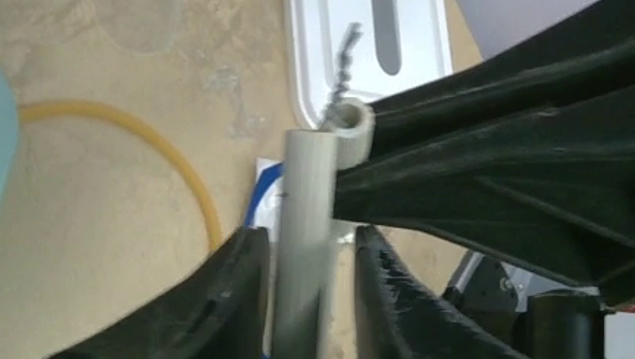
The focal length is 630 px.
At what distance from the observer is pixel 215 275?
0.109m

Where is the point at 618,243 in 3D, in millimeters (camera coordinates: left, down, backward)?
(-75, 16, -156)

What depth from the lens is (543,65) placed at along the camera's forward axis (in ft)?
0.437

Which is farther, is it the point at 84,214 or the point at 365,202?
the point at 84,214

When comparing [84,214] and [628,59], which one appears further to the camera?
[84,214]

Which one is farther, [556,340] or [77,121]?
[556,340]

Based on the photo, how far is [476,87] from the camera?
13.7 centimetres

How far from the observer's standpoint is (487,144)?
0.132 m

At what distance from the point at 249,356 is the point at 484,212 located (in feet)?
0.238

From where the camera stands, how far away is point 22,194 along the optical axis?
34.8cm

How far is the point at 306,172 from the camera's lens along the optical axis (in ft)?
0.424

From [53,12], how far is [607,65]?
334 mm

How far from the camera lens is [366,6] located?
0.559 m

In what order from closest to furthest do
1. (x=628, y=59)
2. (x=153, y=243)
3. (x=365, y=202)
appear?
(x=628, y=59)
(x=365, y=202)
(x=153, y=243)

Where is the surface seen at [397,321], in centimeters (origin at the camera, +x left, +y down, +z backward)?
(-1.1, 2.0, -8.9)

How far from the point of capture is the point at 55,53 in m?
0.369

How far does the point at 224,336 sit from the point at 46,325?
0.968ft

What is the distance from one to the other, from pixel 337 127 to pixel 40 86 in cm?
27.9

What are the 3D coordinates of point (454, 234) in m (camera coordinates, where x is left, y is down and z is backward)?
(-0.035, 0.014, -0.161)

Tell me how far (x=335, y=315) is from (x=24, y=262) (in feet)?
0.785

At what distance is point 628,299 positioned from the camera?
0.157 metres

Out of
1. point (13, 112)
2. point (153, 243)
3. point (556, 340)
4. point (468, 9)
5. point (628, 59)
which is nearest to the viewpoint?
point (628, 59)

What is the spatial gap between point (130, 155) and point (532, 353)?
354mm
